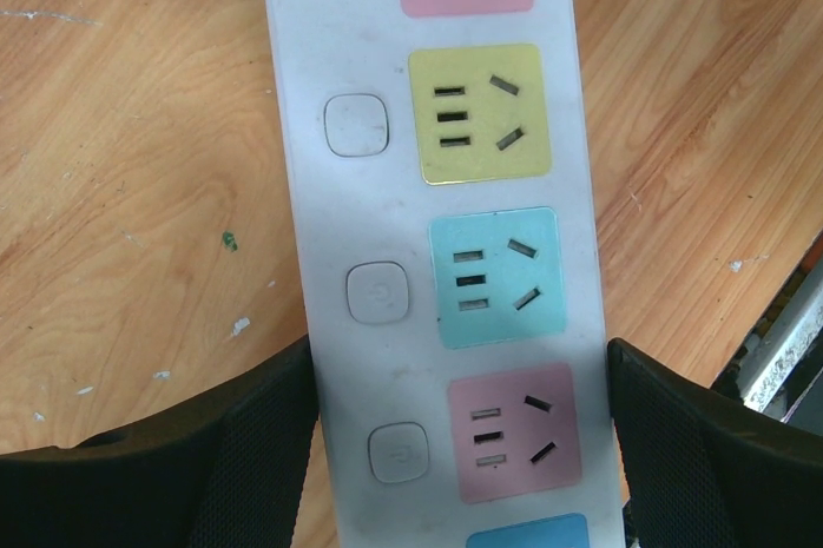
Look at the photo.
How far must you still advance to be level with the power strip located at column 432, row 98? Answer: Close to 33 millimeters.
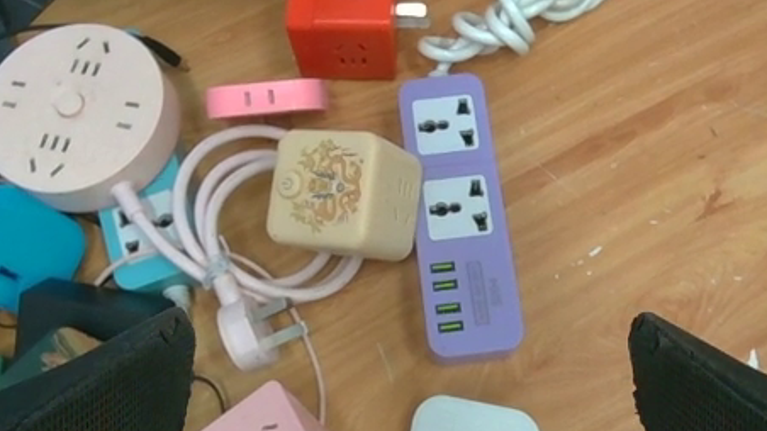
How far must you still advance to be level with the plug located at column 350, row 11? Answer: Close to 262 millimeters.
